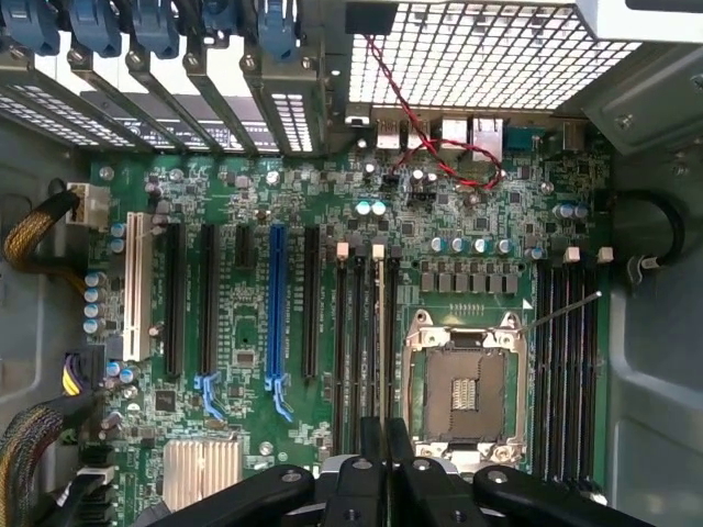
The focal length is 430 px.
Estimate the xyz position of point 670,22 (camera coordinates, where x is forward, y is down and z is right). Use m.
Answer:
(0.134, -0.077, 0.100)

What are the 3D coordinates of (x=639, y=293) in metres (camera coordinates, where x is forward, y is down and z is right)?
(0.252, 0.015, 0.170)

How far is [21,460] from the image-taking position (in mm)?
180

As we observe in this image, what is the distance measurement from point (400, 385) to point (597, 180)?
180mm

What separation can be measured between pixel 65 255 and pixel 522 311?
0.276m

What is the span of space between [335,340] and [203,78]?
163 millimetres

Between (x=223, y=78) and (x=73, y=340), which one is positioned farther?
(x=73, y=340)

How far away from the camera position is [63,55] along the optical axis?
0.156m

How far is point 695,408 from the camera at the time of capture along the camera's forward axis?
20.8 centimetres

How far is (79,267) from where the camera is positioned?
256 mm

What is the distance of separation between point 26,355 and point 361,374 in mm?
182

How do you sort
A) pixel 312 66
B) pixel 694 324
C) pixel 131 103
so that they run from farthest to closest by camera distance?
pixel 694 324, pixel 131 103, pixel 312 66

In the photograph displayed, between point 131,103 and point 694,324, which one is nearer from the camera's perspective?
point 131,103

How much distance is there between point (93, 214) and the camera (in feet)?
0.806

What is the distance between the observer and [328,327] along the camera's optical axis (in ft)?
0.873

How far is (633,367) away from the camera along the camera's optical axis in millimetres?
256

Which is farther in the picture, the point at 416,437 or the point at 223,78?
the point at 416,437

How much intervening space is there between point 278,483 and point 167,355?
0.628ft

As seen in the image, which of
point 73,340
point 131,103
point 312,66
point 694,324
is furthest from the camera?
point 73,340

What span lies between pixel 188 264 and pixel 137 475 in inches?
5.25

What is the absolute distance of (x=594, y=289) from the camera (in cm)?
26.6

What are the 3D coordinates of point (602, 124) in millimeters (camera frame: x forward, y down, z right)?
(217, -73, 128)

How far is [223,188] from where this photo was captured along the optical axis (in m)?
0.265
